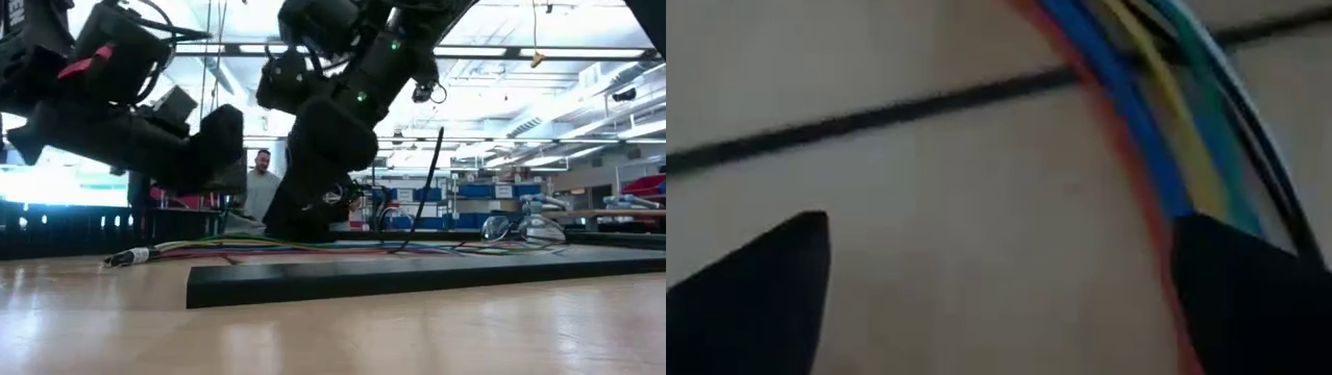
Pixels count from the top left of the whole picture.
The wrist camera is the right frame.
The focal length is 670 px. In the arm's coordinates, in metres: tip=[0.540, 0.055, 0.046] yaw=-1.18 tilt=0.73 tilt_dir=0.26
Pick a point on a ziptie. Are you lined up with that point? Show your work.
Ziptie: at (893, 117)
Where the gripper would land if lowered vertically: (966, 275)
Error right in the image ≈ -0.017 m
Error up in the image ≈ 0.035 m
Image right, in the arm's axes = (cos(yaw), sin(yaw)) = (cos(-1.18), sin(-1.18)) = (0.381, -0.925)
Image up, in the arm's axes = (-sin(yaw), cos(yaw)) = (0.925, 0.381)
Move = error right × image right + error up × image up = -0.017 × (0.381, -0.925) + 0.035 × (0.925, 0.381) = (0.026, 0.029) m
Target = tip + move = (0.540, 0.055) + (0.026, 0.029) = (0.566, 0.084) m
Distance to move = √(0.026² + 0.029²) = 0.039 m
Lined up (within 0.02 m)? 0.039 ≥ 0.02, so no
